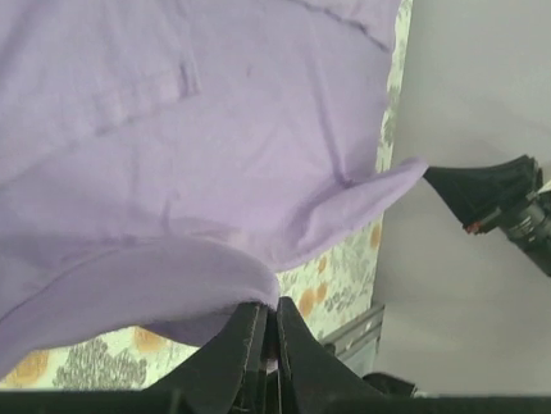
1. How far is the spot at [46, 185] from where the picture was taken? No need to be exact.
29 cm.
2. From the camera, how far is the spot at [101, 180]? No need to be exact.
32 cm.
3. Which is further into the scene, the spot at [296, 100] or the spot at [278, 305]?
The spot at [296, 100].
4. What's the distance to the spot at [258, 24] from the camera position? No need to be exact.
44 cm.
